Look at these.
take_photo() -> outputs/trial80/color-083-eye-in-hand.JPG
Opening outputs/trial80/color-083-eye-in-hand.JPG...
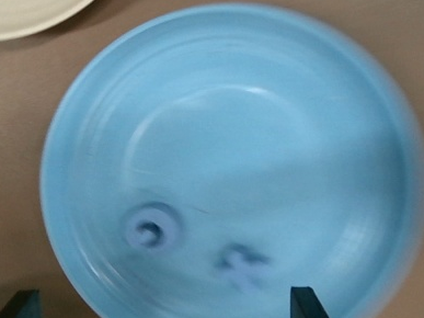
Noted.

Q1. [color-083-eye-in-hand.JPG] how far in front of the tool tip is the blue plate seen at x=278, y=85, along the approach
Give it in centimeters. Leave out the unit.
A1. 7.1

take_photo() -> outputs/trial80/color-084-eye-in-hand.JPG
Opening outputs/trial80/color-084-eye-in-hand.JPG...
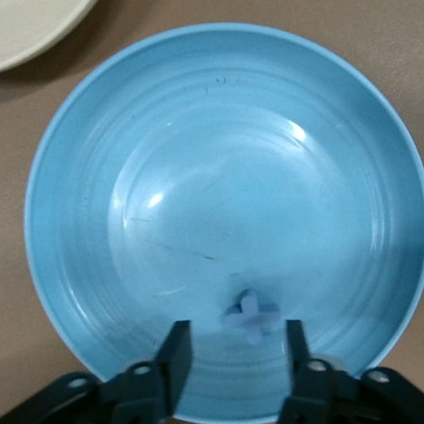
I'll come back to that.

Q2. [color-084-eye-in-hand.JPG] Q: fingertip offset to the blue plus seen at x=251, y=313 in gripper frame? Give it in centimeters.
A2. right by 0.7, then up by 0.2, then forward by 2.4

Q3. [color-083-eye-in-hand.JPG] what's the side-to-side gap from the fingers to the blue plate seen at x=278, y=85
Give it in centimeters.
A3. right by 5.7

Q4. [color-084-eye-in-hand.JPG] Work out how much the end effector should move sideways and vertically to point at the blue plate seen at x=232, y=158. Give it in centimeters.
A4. left by 0.3, then up by 8.6

